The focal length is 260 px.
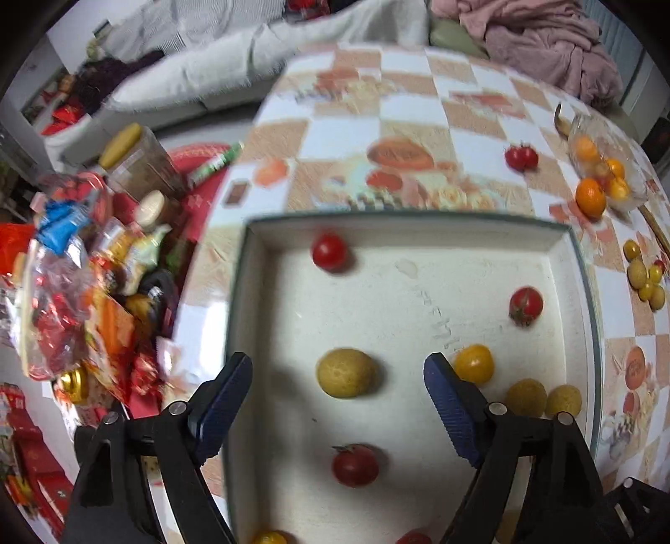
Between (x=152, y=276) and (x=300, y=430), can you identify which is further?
(x=152, y=276)

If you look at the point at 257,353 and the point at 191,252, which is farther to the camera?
the point at 191,252

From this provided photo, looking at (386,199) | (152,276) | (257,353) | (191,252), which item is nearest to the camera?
(257,353)

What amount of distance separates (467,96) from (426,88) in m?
0.051

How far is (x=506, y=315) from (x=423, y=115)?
0.644 feet

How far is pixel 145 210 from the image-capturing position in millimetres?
355

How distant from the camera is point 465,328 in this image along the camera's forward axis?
13.3 centimetres

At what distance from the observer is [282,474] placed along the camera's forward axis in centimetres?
11.4

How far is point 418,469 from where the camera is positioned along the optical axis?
109 millimetres

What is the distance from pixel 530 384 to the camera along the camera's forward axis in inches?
3.93

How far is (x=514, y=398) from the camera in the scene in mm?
102

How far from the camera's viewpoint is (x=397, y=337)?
13.5 centimetres

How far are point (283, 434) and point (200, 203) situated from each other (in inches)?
18.06

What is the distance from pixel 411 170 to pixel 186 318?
0.195 meters

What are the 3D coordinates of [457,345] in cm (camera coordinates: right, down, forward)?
(6.7, 3.3, 13.0)

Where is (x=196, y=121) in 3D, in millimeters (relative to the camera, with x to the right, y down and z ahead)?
(-809, -942, 1100)

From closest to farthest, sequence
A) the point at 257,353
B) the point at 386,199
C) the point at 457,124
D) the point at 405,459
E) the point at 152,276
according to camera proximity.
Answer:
the point at 405,459 → the point at 257,353 → the point at 386,199 → the point at 457,124 → the point at 152,276

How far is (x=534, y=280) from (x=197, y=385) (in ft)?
0.762

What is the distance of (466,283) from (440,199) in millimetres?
64

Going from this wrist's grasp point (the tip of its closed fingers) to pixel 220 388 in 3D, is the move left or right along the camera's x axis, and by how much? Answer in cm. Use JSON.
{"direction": "left", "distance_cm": 4.2}

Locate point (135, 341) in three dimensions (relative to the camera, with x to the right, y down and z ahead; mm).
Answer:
(-268, 73, 261)

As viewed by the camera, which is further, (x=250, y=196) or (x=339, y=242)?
(x=250, y=196)

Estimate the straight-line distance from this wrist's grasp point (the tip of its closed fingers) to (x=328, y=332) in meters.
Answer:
0.014

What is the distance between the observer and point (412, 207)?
16.5cm

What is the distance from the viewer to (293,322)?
0.471ft

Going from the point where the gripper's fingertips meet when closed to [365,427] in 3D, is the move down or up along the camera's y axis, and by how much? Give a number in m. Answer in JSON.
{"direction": "down", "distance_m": 0.039}

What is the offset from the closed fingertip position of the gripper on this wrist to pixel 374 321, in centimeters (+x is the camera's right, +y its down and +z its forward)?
(2.1, -1.5, 0.9)
